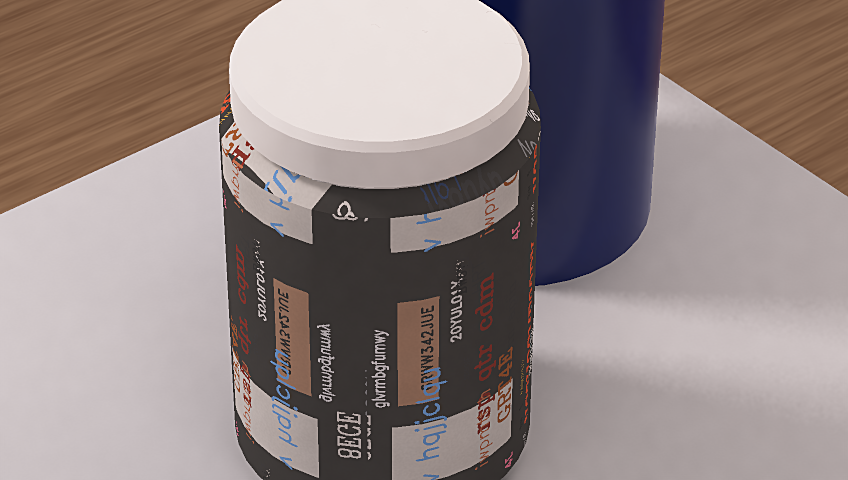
Q: Farther one, the spot at pixel column 221, row 91 or the jar at pixel column 380, row 239?
A: the spot at pixel column 221, row 91
Q: Which is nearest the camera out of the spot at pixel column 604, row 106 and the spot at pixel column 509, row 122?
A: the spot at pixel column 509, row 122
Q: Tell which is farther away: the spot at pixel column 355, row 436 or the spot at pixel column 134, row 250.
A: the spot at pixel column 134, row 250
Q: Now determine: the spot at pixel column 743, row 42 or the spot at pixel column 328, row 422, which is farther from the camera?
A: the spot at pixel column 743, row 42
